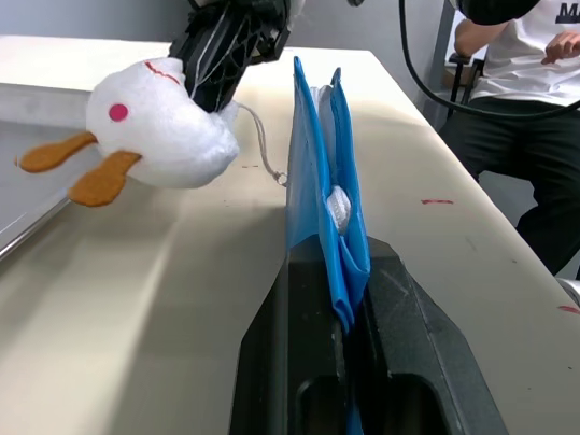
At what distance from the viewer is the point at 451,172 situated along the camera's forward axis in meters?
0.299

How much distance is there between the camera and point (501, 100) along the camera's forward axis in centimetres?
111.4

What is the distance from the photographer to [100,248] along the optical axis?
21.3 cm

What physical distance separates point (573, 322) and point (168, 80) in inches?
7.98

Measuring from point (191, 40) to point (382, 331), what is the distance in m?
0.198

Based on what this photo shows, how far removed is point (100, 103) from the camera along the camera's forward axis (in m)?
0.178

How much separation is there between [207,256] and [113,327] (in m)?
0.055

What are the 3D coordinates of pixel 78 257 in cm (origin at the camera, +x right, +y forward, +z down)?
(-10.3, 20.6, 2.0)

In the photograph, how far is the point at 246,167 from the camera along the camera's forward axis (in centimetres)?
29.5

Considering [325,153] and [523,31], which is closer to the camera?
[325,153]

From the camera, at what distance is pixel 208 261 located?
0.676 feet

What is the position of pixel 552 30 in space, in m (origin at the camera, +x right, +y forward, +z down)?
(0.694, 1.077, -0.493)

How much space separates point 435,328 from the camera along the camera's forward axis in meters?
0.064

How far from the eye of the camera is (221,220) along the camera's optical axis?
9.38 inches

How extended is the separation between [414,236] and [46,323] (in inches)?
7.16

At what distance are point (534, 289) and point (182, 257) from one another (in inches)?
6.62

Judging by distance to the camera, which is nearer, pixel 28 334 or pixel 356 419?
pixel 356 419

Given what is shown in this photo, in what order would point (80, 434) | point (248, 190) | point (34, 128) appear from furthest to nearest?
point (34, 128) → point (248, 190) → point (80, 434)

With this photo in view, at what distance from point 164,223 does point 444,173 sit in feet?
0.636

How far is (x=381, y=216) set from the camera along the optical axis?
249mm

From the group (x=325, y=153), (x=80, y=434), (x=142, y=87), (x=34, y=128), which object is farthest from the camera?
(x=34, y=128)

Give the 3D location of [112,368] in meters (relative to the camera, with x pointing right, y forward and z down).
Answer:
(-0.064, 0.154, 0.055)
